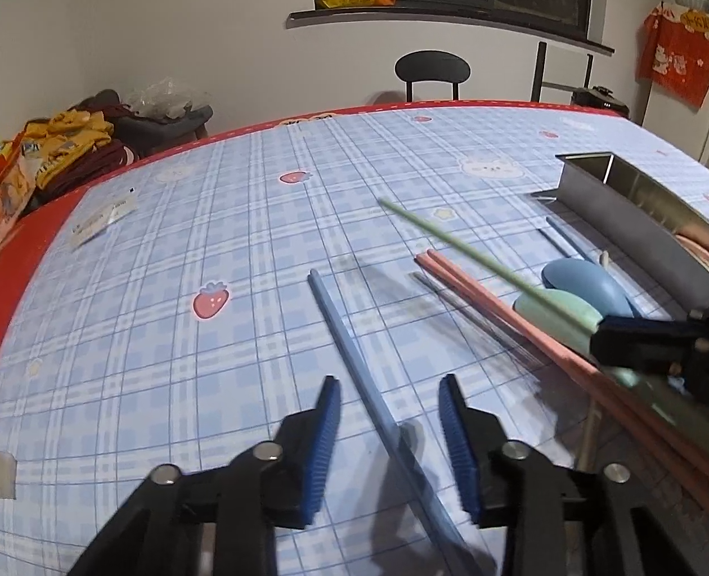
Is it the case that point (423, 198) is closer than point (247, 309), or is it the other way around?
point (247, 309)

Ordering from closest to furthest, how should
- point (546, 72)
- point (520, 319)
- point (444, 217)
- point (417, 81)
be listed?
point (520, 319)
point (444, 217)
point (417, 81)
point (546, 72)

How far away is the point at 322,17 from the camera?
89.2cm

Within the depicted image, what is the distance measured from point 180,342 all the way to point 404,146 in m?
0.29

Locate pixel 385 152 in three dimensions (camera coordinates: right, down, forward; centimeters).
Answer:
(3.0, -14.1, 34.0)

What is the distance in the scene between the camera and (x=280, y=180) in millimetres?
309

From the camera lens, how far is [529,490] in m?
0.06

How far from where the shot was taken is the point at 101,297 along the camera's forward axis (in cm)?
21.4

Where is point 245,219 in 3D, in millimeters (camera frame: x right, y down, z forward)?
(-88, -55, 265)

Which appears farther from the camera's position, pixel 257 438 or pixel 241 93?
pixel 241 93

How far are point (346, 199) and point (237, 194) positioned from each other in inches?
4.14

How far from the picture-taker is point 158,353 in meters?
0.17

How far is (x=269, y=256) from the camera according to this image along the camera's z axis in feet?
0.74

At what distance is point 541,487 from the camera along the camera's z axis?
0.06 metres

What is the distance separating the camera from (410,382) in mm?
152

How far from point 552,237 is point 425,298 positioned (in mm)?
119

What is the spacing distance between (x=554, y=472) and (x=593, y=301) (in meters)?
0.14
